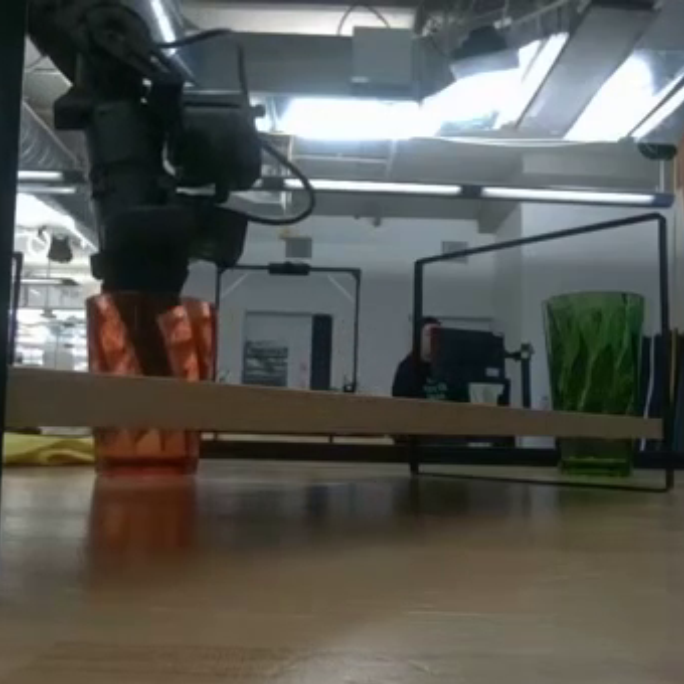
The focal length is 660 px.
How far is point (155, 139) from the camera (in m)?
0.496
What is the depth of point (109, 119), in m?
0.479
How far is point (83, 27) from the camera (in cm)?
47.1
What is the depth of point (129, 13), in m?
0.479
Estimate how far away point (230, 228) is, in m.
0.499
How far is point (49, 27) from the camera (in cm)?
47.4
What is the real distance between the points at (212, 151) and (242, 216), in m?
0.057
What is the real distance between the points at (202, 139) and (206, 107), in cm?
3.3
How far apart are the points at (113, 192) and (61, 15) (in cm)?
12.9
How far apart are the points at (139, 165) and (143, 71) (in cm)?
6.9
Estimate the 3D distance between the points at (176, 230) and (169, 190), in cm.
9.0
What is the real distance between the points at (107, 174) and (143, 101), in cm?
10.9
